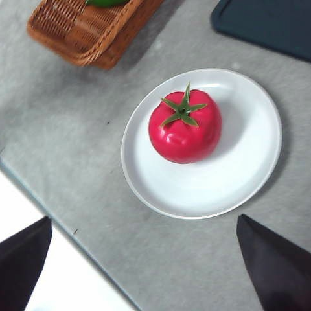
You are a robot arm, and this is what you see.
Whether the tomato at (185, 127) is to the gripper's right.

Yes.

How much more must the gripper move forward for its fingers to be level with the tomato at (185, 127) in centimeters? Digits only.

17.8

